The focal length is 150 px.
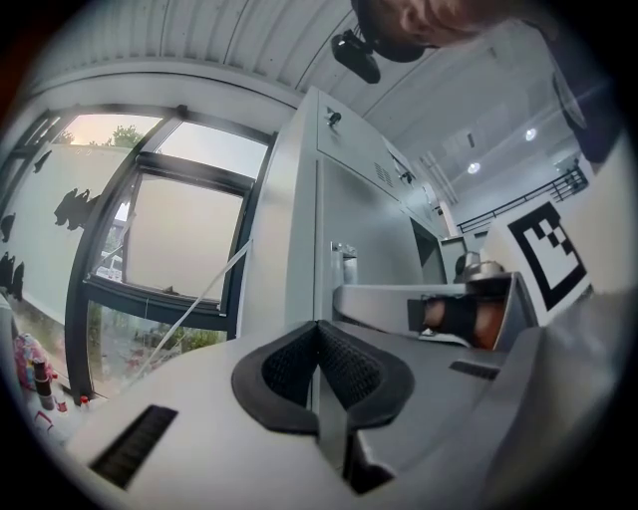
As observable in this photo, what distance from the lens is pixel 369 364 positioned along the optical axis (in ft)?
0.197

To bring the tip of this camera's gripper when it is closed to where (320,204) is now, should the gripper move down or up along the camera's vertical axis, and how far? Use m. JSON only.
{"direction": "up", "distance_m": 0.114}

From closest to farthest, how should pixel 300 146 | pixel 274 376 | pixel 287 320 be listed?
pixel 274 376
pixel 287 320
pixel 300 146

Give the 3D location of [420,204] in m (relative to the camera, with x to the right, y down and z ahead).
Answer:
(0.369, -0.169, 0.466)

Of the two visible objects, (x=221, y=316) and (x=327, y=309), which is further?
(x=221, y=316)

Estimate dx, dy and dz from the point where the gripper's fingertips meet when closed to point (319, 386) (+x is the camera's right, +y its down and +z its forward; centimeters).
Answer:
(-0.6, 7.6, 0.6)

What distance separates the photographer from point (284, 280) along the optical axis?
13.8 centimetres

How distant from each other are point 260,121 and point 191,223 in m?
1.060

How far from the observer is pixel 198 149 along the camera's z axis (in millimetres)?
835

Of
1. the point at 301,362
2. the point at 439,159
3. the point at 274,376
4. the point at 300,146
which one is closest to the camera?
the point at 274,376

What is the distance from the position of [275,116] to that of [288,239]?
1.466 m

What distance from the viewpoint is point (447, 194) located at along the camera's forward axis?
4.363m

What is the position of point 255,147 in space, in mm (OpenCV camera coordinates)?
(-537, -914, 1114)

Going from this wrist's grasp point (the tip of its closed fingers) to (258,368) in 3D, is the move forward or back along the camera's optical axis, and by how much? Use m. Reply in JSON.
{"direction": "back", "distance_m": 0.056}

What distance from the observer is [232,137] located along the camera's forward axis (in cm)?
102.3

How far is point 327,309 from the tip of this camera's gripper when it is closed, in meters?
0.031

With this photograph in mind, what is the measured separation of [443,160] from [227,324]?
5.792 m

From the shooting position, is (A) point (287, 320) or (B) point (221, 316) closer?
(A) point (287, 320)

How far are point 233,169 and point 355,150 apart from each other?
1.018 metres

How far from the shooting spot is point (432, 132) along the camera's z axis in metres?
1.053

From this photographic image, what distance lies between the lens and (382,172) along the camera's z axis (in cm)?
35.5

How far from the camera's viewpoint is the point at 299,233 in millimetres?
159

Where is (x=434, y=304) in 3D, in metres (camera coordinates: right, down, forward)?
(0.067, 0.030, 0.071)

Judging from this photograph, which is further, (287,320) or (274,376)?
(287,320)

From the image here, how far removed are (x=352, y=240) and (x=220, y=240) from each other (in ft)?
2.839

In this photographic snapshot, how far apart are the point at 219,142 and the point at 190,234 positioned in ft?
2.719

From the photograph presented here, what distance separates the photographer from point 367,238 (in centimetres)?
21.6
